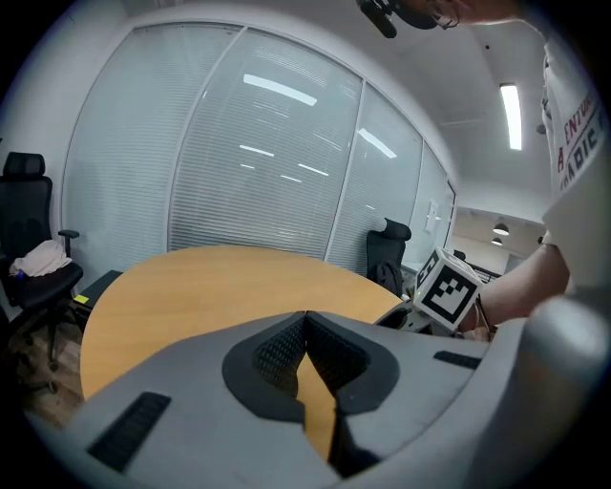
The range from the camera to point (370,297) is 51.4 cm.
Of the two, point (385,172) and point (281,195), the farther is point (385,172).
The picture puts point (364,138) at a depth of 97.8 cm.
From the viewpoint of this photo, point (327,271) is 71.2 cm away.
